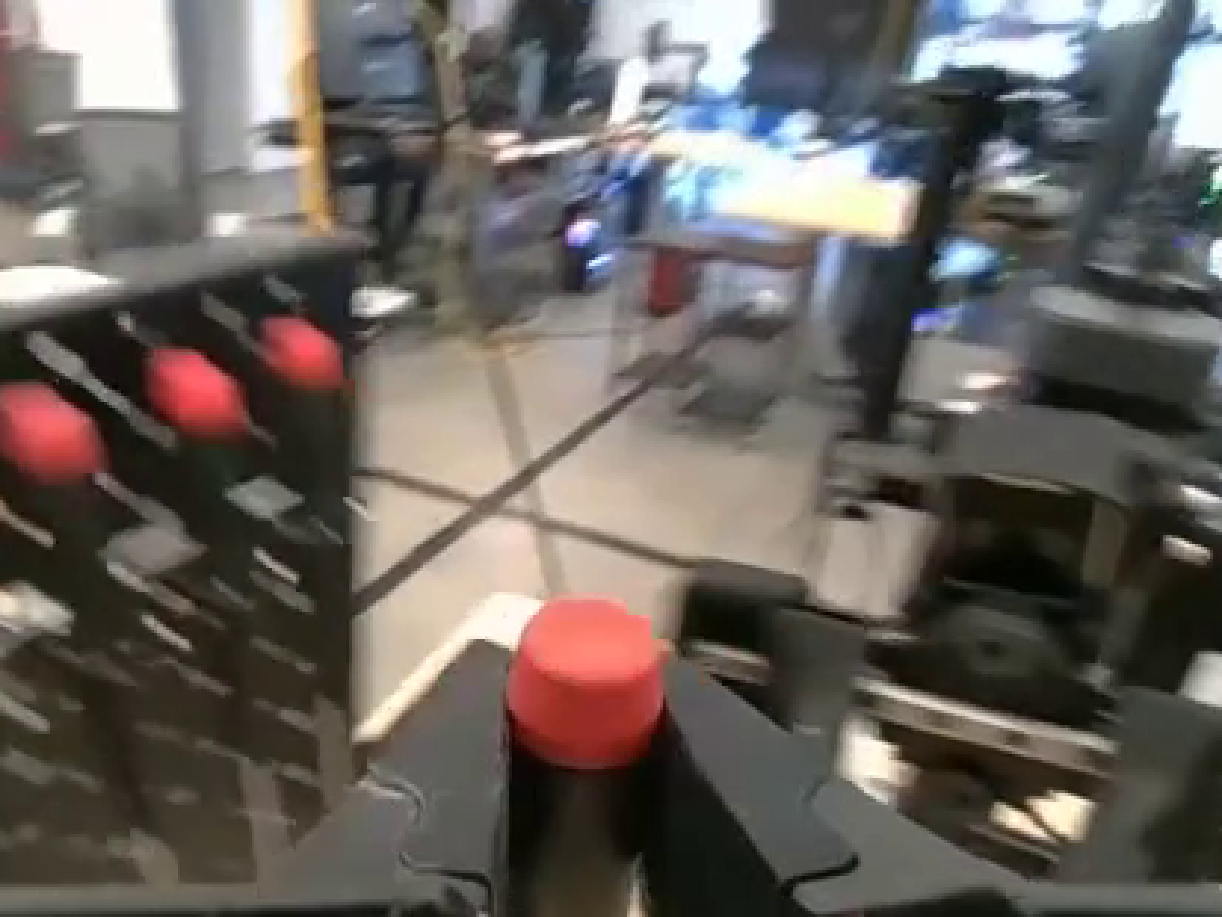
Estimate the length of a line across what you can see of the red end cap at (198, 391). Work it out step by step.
True span ~ 1.8 cm
Edge pixels: (198, 353), (198, 436)
Apparent span = 436 - 353 = 83 px
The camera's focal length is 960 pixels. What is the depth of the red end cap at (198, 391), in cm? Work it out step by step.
Distance = focal length * true span / apparent span = 960 * 1.8 / 83 = 20.8 cm
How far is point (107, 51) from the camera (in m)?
4.15
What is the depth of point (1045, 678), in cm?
26.2
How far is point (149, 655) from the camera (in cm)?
25.2
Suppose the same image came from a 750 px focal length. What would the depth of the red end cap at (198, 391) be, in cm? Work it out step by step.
Distance = focal length * true span / apparent span = 750 * 1.8 / 83 = 16.3 cm
